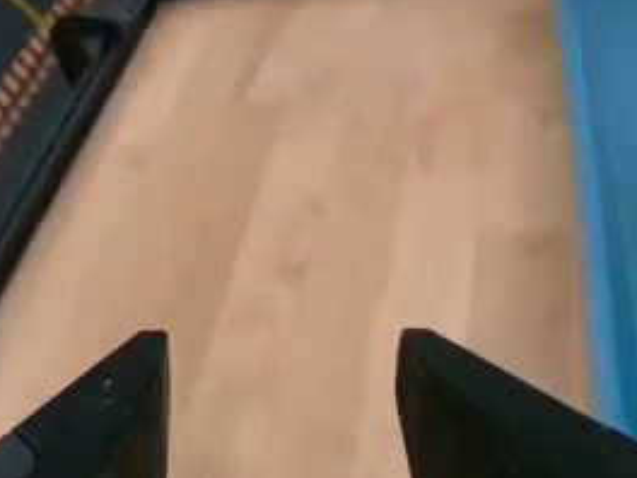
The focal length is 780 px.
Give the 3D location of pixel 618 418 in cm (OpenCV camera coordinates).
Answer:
(12.6, 7.6, 34.9)

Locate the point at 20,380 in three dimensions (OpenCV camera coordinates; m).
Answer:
(-0.178, 0.084, 0.448)

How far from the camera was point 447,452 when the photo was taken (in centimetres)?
9.4

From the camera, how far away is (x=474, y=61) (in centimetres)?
55.4

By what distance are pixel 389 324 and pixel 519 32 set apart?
25.7 centimetres

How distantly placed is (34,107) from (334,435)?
75.14 inches

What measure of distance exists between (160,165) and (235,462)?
24.2 centimetres

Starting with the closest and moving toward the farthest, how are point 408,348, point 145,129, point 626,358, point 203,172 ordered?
point 408,348, point 626,358, point 203,172, point 145,129

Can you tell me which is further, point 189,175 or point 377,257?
point 189,175

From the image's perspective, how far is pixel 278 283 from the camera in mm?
459

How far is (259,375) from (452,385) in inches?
13.26

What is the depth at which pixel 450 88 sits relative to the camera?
1.781ft

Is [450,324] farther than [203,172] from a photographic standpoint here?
No

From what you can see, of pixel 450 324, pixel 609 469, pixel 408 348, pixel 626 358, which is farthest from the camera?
pixel 450 324

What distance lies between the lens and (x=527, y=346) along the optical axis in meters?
0.402

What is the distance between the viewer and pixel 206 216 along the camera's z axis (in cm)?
50.8

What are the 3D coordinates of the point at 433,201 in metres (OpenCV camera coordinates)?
(0.066, -0.022, 0.478)

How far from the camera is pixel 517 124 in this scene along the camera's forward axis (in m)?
0.507

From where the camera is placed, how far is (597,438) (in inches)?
2.99

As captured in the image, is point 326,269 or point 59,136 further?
point 59,136

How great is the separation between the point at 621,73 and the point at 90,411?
49.2 cm

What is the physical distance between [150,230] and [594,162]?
270 mm

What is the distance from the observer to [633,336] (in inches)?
15.28
